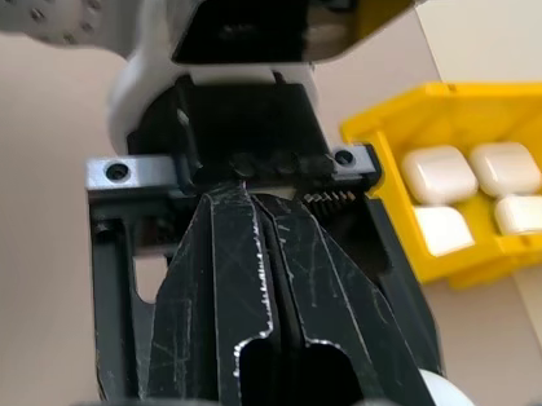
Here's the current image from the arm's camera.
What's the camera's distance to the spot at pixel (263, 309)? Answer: I'd estimate 0.063 m.
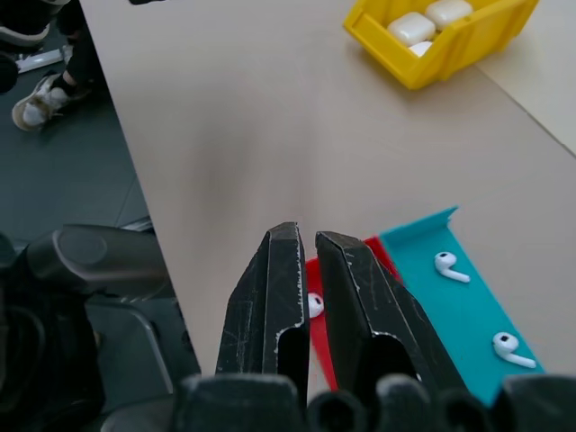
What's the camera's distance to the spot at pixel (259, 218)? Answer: I'd estimate 0.311 m.
